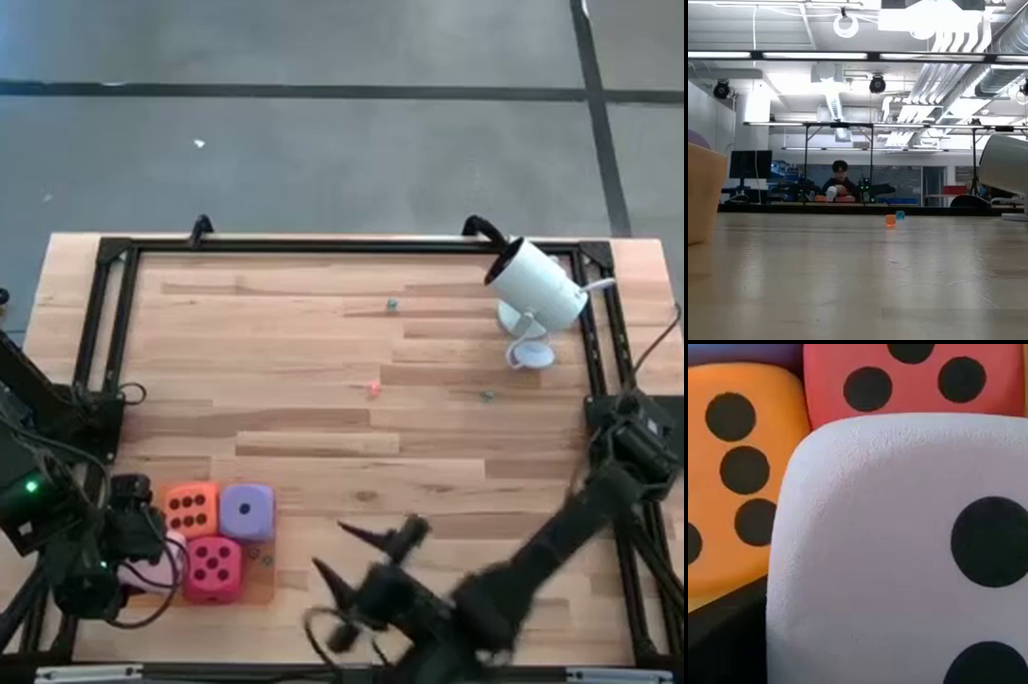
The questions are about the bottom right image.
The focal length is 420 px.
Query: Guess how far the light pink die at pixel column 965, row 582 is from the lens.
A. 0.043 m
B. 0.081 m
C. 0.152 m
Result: B.
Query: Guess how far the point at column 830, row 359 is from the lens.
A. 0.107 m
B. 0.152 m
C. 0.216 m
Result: B.
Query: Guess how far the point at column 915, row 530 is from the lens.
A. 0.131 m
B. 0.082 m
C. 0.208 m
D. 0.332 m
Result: B.
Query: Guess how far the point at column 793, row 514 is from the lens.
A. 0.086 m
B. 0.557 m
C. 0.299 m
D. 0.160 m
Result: A.
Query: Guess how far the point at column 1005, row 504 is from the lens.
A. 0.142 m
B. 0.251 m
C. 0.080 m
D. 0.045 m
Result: C.
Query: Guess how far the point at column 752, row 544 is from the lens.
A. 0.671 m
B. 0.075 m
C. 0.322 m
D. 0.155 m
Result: D.
